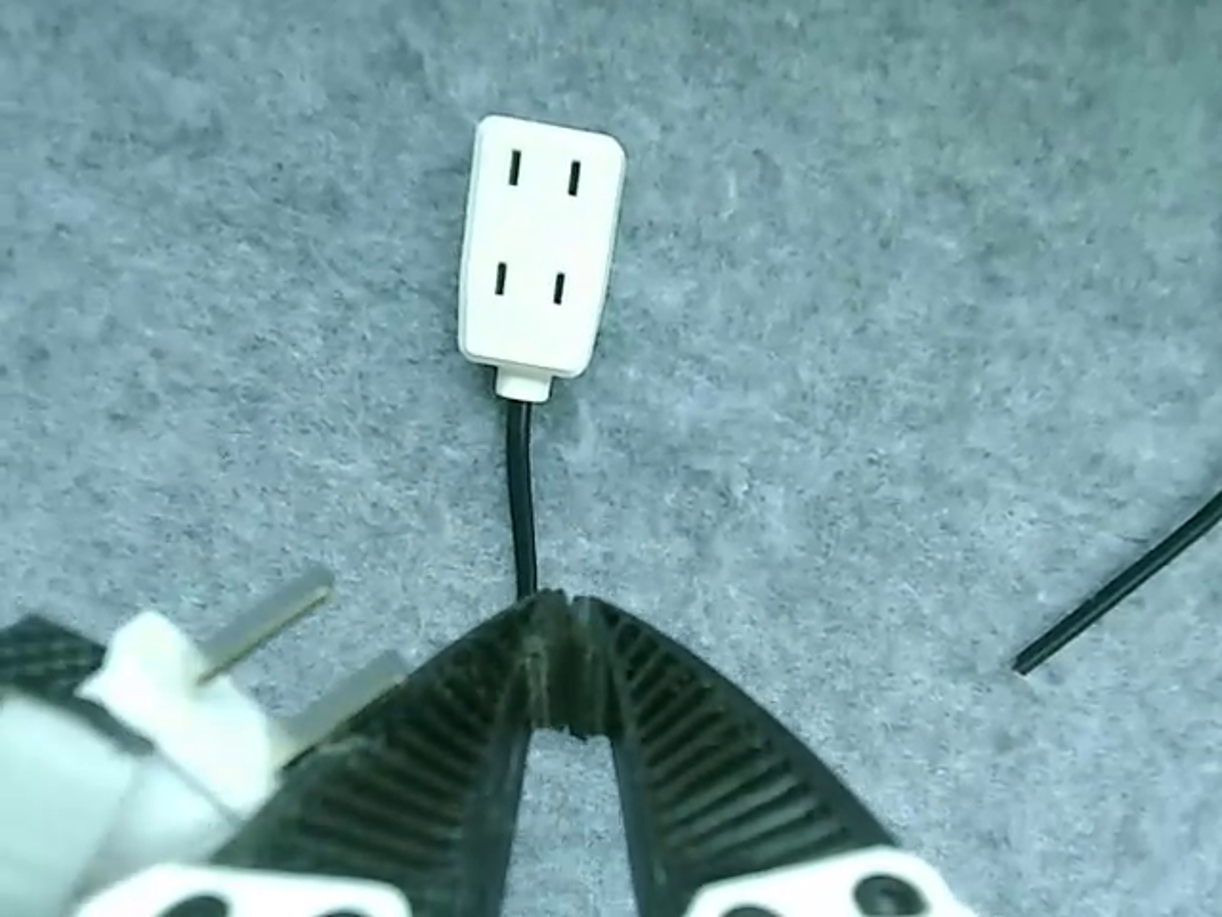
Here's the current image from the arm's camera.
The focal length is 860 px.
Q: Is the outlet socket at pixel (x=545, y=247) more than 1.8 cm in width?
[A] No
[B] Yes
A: B
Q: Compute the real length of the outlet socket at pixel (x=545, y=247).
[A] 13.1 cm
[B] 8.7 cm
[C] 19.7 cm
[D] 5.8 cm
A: D
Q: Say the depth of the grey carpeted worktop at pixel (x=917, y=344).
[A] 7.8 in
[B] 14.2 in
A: A
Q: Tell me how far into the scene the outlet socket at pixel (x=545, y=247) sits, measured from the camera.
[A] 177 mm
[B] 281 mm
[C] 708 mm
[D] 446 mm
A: A
